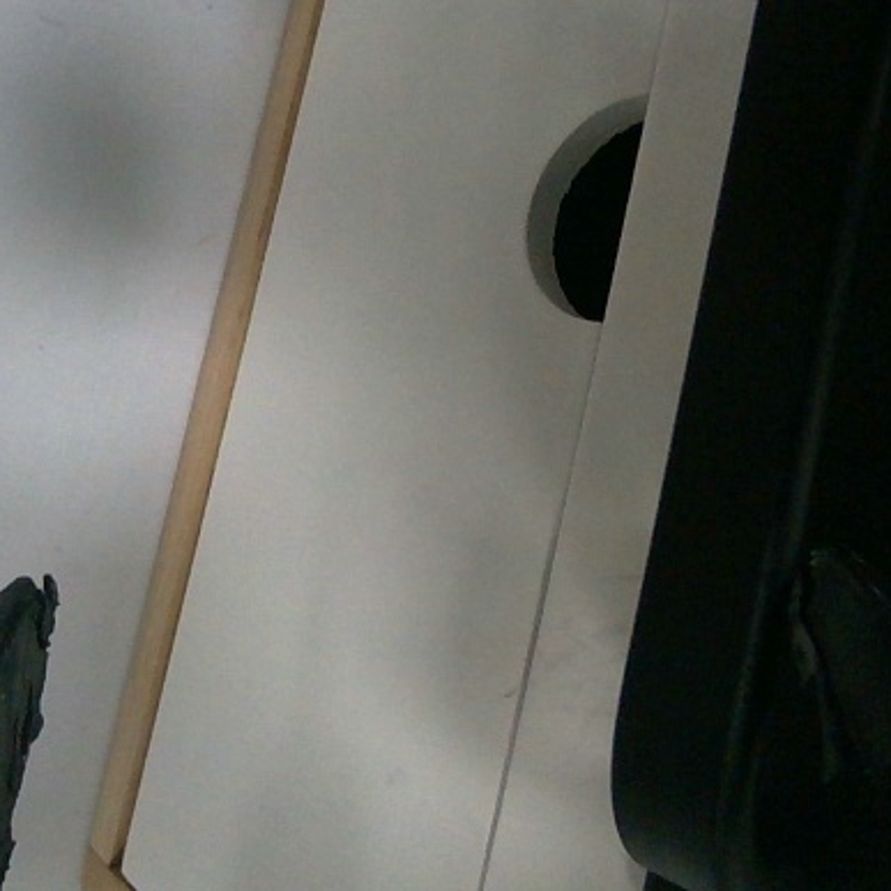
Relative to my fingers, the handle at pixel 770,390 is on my right.
